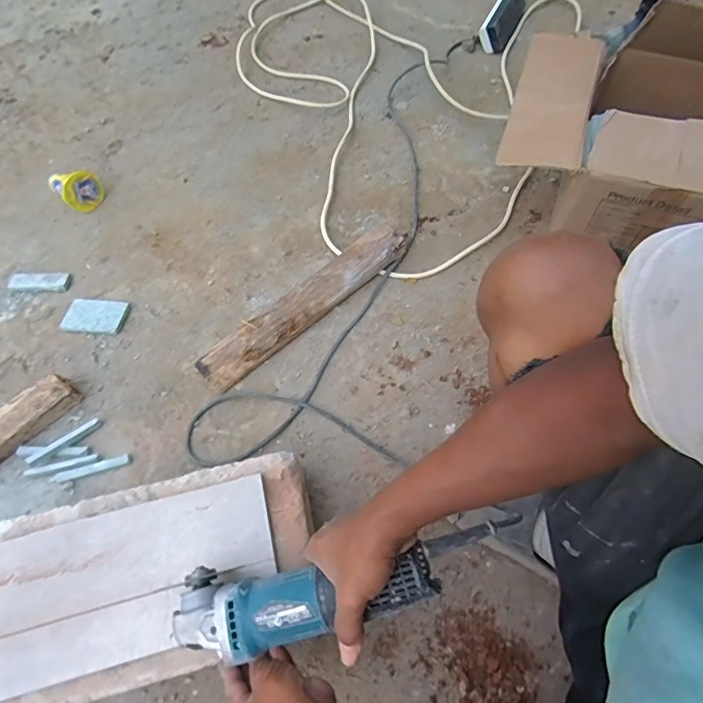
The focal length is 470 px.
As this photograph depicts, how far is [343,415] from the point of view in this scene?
2.321ft

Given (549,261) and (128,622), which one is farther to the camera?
(128,622)

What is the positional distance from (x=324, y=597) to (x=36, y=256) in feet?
2.714

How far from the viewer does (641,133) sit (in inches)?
24.06

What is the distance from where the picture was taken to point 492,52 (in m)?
1.066

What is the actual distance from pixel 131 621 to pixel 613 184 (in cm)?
77.4

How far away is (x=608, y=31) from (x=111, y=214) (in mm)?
1123

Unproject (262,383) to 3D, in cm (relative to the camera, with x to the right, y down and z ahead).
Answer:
(-13.9, 4.9, 73.3)

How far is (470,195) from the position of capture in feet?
2.880

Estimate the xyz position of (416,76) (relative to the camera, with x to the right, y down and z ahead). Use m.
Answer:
(0.146, -0.612, 1.016)

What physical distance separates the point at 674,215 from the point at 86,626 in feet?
2.817

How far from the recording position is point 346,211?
87.7 cm

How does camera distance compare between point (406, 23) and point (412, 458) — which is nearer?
point (412, 458)

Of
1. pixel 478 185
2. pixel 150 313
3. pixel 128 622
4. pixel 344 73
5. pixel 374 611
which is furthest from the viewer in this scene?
pixel 344 73

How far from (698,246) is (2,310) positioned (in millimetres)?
981

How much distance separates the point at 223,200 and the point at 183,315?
26.3 centimetres

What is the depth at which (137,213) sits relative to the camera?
0.921 m

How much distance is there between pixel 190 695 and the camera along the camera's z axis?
570mm

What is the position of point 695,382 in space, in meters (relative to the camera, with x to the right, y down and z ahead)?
(0.158, 0.014, 0.212)

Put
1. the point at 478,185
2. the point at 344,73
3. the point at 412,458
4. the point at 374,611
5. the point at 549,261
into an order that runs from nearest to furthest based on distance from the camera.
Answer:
1. the point at 549,261
2. the point at 374,611
3. the point at 412,458
4. the point at 478,185
5. the point at 344,73

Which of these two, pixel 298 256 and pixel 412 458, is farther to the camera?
pixel 298 256

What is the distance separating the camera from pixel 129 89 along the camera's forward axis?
1102 mm

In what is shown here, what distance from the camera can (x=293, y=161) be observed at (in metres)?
0.954
